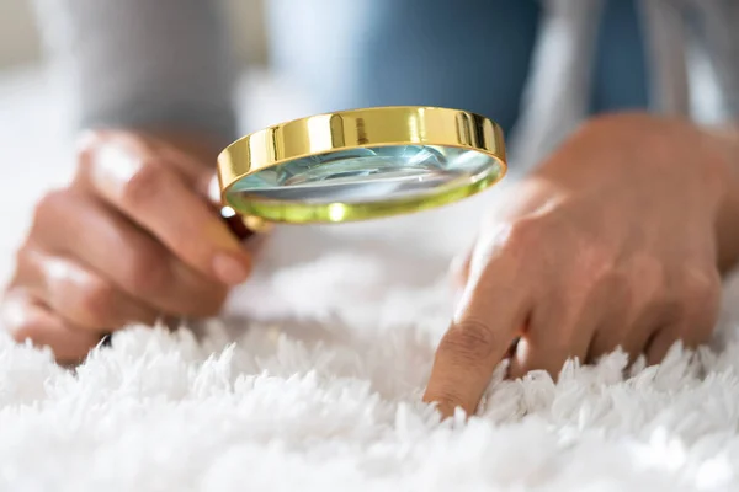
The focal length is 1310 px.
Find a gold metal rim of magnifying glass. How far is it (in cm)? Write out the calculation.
Position in the image: (356, 138)
Edges: (218, 175), (501, 140)
Size in pixels = √((501 − 218)² + (175 − 140)²) = 285 px
True size ≈ 8.0 cm
Distance from the camera = focal length × true size / size in pixels = 1310 × 8.0 / 285 = 36.8 cm
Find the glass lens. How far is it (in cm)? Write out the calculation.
Position in the image: (367, 175)
Edges: (229, 190), (500, 165)
Size in pixels = √((500 − 229)² + (190 − 165)²) = 272 px
True size ≈ 8.4 cm
Distance from the camera = focal length × true size / size in pixels = 1310 × 8.4 / 272 = 40.5 cm
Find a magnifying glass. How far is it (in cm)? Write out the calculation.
Position in the image: (355, 169)
Edges: (222, 191), (503, 143)
Size in pixels = √((503 − 222)² + (191 − 143)²) = 285 px
True size ≈ 8.5 cm
Distance from the camera = focal length × true size / size in pixels = 1310 × 8.5 / 285 = 39.1 cm
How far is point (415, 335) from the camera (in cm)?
44.7
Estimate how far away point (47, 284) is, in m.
0.48
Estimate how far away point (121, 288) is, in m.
0.47
